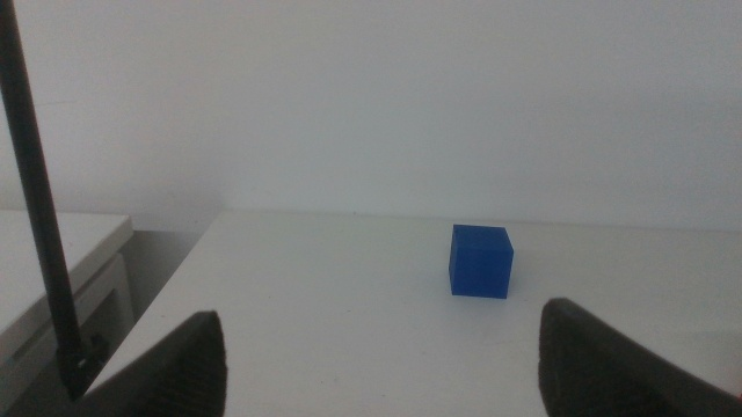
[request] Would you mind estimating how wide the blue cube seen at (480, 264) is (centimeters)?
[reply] 5.7 centimeters
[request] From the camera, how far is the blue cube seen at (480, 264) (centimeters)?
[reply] 48.4 centimeters
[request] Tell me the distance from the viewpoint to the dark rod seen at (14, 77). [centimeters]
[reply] 37.8 centimeters
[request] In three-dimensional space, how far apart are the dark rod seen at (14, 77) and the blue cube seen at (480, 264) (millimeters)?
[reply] 401 millimeters
